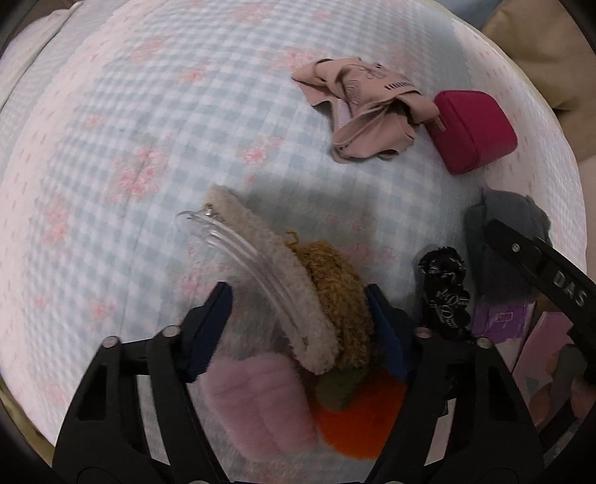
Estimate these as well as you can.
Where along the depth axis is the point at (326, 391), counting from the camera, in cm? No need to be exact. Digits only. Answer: 10
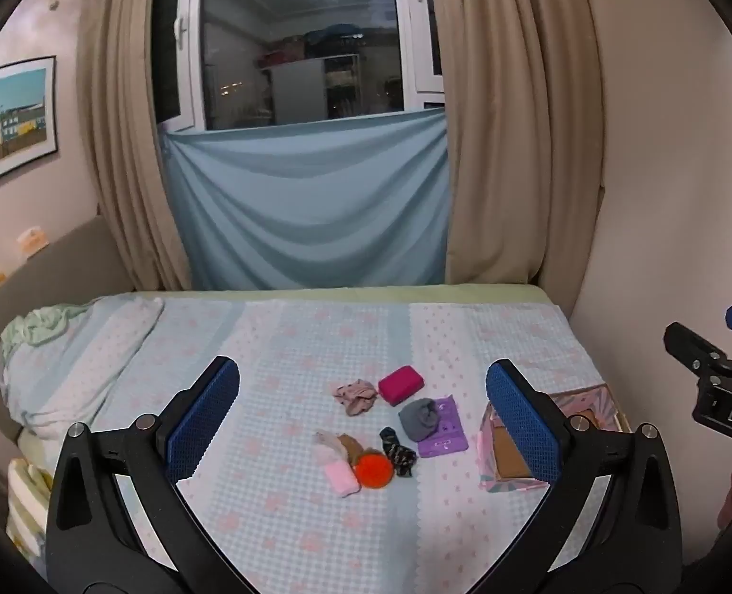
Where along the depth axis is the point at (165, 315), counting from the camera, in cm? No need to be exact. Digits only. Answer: 102
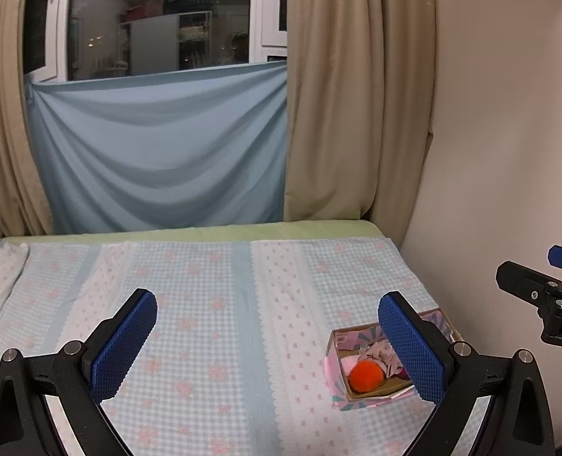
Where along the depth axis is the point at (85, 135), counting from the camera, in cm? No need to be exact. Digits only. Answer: 83
